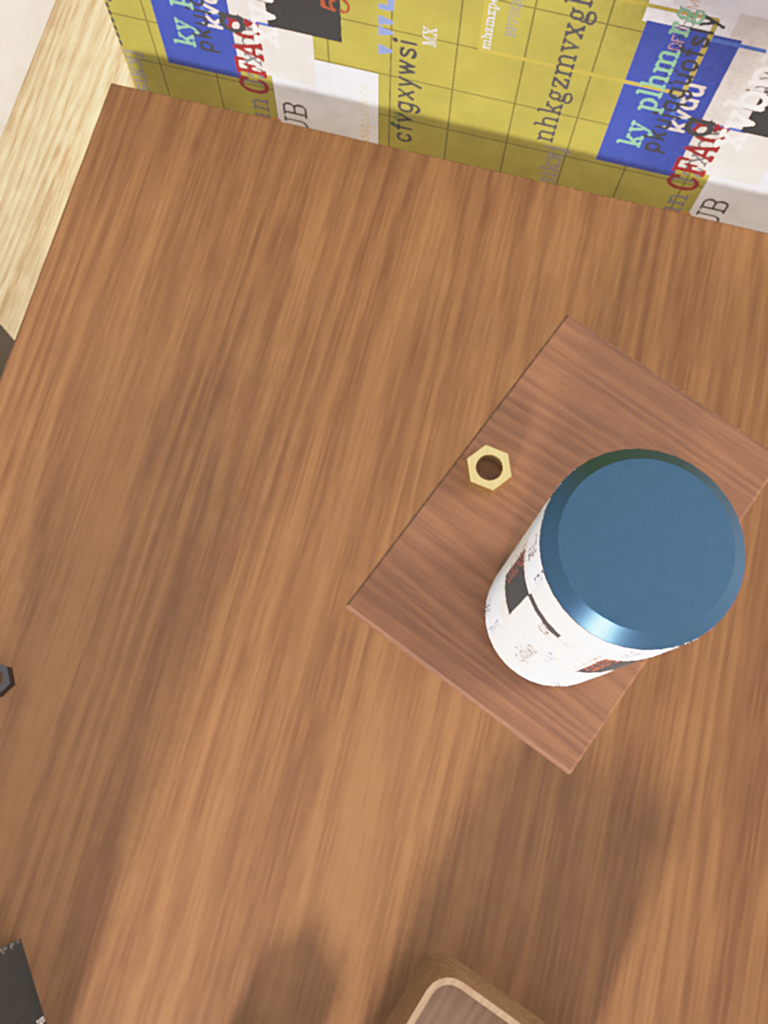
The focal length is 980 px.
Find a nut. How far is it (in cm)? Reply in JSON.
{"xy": [492, 457], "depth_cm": 38.7}
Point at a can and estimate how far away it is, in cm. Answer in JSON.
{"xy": [617, 569], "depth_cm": 24.5}
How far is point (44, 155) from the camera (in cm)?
154.8
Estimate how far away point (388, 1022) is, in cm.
56.5
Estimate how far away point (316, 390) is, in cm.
67.1
